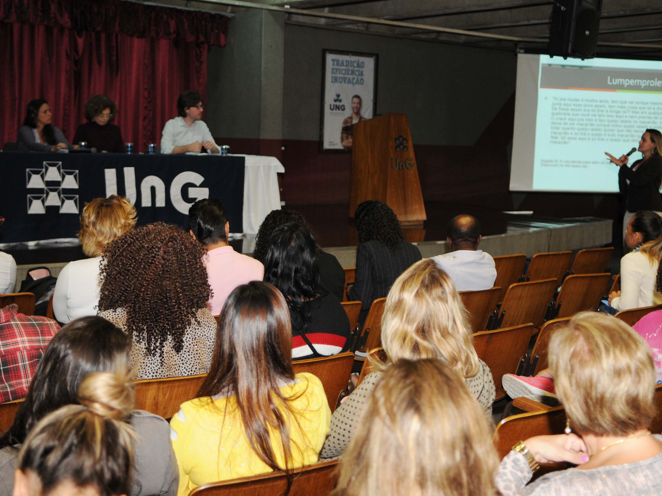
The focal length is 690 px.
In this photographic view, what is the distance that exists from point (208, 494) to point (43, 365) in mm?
463

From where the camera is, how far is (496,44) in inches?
455

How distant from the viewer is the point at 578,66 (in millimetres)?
9612

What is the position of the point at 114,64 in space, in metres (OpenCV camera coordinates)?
(-2.73, -2.31, 8.63)

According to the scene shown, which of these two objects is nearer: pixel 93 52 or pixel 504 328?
pixel 504 328

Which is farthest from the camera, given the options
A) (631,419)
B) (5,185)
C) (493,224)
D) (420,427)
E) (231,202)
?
(493,224)

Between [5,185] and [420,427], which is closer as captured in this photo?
[420,427]

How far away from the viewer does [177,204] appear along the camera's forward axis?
6.13 m

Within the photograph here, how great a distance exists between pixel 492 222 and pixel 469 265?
4.98 metres

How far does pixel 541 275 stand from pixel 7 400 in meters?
3.87

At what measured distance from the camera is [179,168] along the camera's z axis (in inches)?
240

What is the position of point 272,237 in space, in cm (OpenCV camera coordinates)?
(-24, -4, 282)

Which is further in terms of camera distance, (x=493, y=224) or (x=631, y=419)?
(x=493, y=224)

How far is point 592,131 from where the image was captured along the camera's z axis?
386 inches

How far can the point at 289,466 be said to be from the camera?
5.77 ft

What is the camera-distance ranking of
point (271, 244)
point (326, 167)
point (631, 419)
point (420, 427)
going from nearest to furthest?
point (420, 427)
point (631, 419)
point (271, 244)
point (326, 167)

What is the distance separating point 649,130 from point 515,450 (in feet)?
20.7

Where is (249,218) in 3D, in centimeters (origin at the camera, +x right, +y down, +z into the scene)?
(-78, -29, 666)

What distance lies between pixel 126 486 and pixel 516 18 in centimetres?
917

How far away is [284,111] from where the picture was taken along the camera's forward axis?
963 cm

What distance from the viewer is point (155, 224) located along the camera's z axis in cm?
249

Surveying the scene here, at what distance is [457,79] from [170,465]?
34.6 feet

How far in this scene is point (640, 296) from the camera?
3775 millimetres
